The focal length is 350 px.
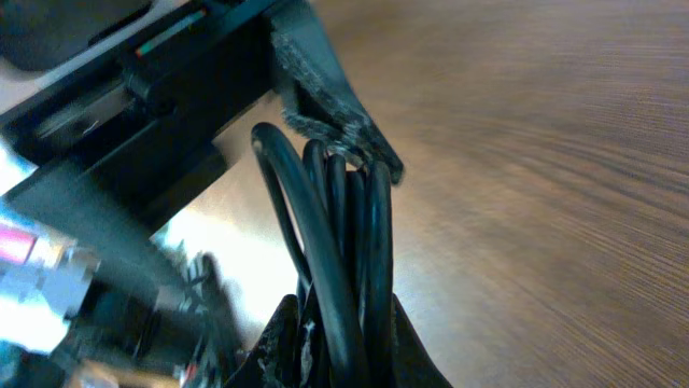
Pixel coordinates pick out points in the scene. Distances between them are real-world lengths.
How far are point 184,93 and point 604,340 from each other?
9.09 inches

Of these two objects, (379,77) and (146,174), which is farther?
(379,77)

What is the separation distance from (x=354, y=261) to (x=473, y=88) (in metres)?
0.307

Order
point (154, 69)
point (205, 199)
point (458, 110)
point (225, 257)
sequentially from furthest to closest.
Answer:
point (205, 199), point (225, 257), point (458, 110), point (154, 69)

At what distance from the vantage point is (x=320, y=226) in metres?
0.071

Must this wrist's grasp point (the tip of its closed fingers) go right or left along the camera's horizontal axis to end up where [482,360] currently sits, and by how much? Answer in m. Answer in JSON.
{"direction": "right", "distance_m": 0.089}

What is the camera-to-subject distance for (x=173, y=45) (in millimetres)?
126

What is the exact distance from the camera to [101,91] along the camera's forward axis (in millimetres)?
121

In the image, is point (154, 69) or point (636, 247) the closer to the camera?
point (154, 69)

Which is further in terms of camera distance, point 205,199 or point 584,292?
point 205,199

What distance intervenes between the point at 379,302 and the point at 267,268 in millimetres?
402

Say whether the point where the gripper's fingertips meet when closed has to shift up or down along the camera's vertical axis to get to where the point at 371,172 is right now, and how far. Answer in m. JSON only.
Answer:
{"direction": "up", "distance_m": 0.040}

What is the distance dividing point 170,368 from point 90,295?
0.386ft

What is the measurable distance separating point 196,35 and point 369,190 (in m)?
0.094

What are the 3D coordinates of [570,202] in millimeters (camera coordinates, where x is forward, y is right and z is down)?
(224, 147, 6)

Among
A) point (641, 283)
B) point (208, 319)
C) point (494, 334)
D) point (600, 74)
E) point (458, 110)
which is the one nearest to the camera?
point (641, 283)

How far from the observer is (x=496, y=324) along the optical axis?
0.725ft

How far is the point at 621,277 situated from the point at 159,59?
243 millimetres

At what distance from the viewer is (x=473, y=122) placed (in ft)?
1.038

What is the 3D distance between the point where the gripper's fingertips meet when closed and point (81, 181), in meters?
0.091

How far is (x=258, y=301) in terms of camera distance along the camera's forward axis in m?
0.433

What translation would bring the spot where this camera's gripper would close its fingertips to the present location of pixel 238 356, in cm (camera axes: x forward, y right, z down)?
(30.7, -11.9, 15.4)

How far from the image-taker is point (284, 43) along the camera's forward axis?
130mm

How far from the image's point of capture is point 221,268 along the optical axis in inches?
21.82

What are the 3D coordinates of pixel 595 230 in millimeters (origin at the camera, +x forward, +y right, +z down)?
(206, 151, 22)

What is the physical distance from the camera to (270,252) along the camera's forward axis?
46.6cm

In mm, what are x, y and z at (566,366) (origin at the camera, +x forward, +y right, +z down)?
(186, 121, 94)
